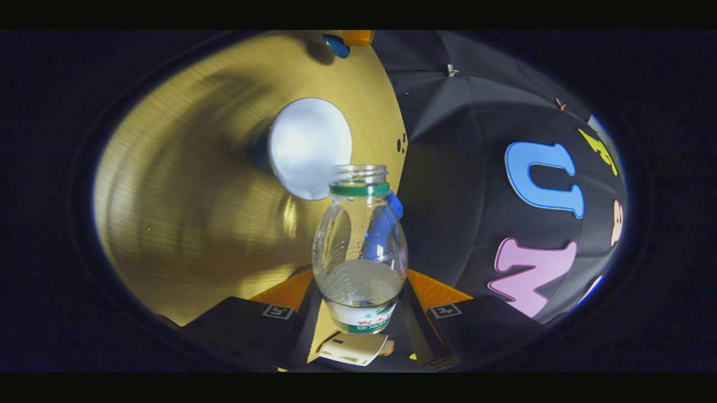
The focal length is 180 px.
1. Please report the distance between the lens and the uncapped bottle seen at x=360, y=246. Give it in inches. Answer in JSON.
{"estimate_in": 3.9}
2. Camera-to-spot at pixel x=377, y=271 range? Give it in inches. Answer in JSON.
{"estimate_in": 4.0}
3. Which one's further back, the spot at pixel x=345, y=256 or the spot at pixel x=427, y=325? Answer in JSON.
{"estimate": "spot at pixel x=345, y=256"}
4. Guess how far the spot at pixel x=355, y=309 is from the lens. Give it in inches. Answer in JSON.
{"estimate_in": 4.1}
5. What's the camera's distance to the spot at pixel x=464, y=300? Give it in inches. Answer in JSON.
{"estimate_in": 3.1}
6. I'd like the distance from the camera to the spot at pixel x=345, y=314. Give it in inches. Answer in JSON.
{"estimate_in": 4.3}
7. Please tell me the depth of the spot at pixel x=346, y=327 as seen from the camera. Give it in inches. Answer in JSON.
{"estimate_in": 4.7}
